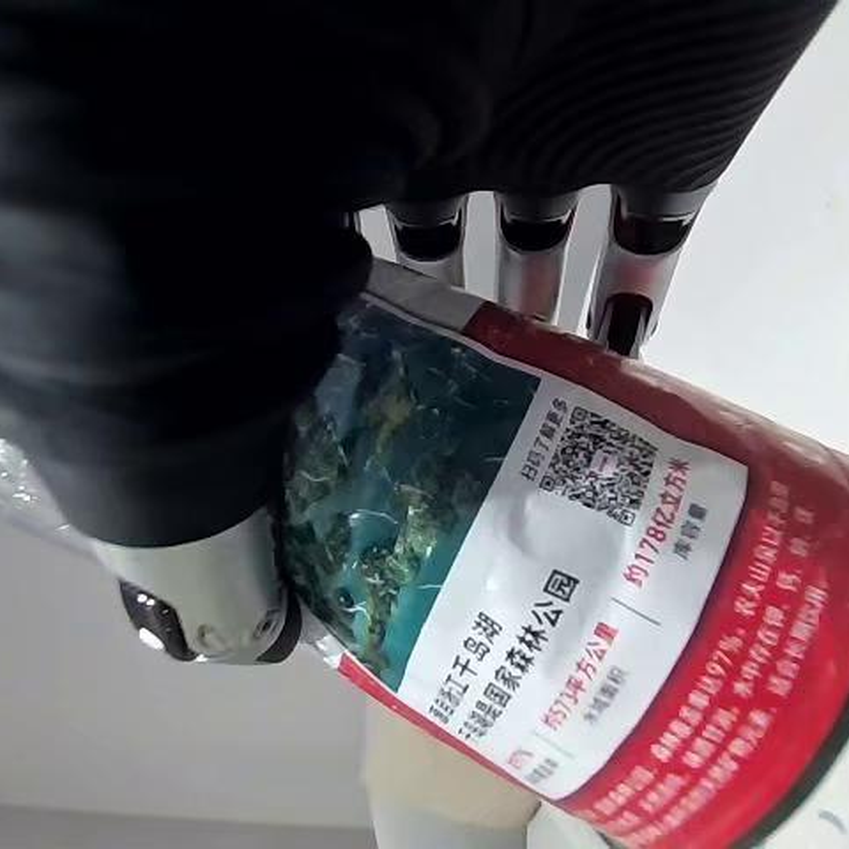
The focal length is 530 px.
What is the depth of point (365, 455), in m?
0.074
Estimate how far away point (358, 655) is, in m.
0.077
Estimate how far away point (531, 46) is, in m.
0.049
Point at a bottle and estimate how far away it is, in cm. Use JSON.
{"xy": [655, 605], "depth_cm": 6.8}
